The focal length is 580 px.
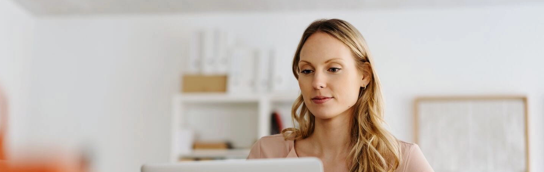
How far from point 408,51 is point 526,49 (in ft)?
2.56

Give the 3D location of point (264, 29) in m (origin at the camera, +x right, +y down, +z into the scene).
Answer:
(-0.05, -0.40, 4.15)

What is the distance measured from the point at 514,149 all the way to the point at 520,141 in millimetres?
61

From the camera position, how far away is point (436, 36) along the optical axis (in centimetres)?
401

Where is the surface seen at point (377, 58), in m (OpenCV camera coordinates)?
(0.73, -0.19, 4.03)

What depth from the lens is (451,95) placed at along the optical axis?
12.8ft

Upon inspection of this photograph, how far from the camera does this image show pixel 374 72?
1487 millimetres

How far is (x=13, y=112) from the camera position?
414 centimetres

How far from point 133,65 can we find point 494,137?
2546 millimetres

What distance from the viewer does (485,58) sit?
13.0ft

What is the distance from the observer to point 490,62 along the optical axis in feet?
12.9

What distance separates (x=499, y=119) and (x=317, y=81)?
2830 millimetres

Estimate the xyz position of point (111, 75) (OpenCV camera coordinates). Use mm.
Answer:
(-1167, -77, 4261)

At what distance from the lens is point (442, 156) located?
381 cm

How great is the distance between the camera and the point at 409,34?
4036mm

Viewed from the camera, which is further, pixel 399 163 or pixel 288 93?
pixel 288 93

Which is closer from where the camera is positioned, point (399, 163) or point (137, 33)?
point (399, 163)

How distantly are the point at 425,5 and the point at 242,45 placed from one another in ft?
4.23

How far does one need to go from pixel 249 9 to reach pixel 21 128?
1881 mm

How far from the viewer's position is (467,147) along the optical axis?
380 centimetres

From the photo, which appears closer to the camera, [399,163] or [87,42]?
[399,163]
